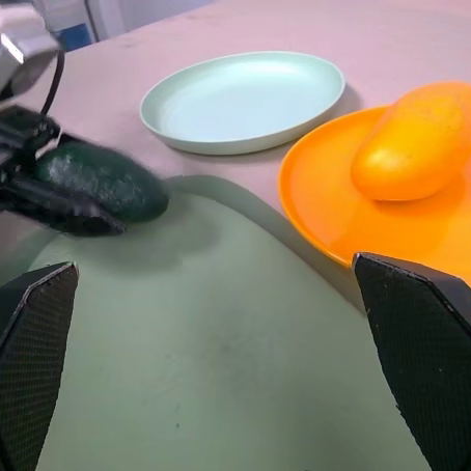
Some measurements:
What is the position of the avocado expressed in the camera frame? Axes: x right, y down, z forward. Answer in mm.
-48, -46, 248
